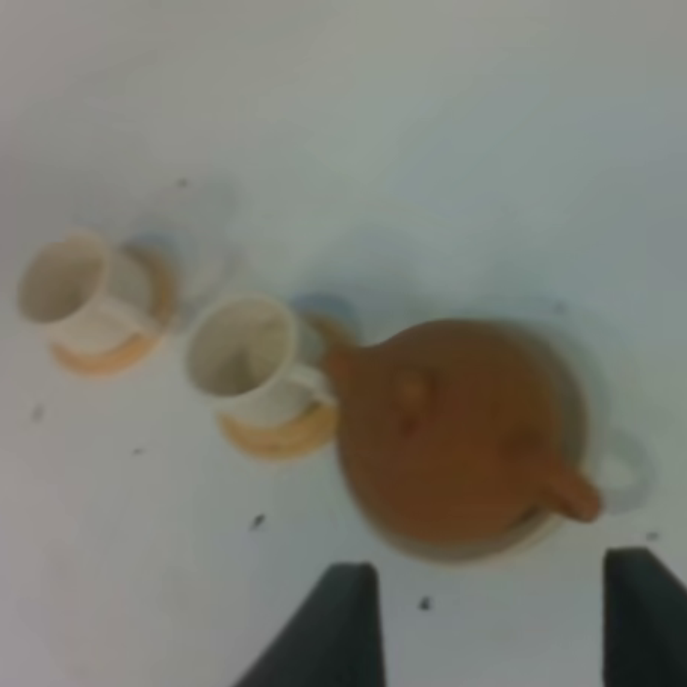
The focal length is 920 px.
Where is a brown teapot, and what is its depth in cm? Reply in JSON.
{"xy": [450, 430], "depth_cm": 33.0}
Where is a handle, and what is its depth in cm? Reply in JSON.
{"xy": [303, 374], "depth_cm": 39.1}
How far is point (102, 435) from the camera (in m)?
0.463
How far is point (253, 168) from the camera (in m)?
0.501
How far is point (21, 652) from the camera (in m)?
0.430
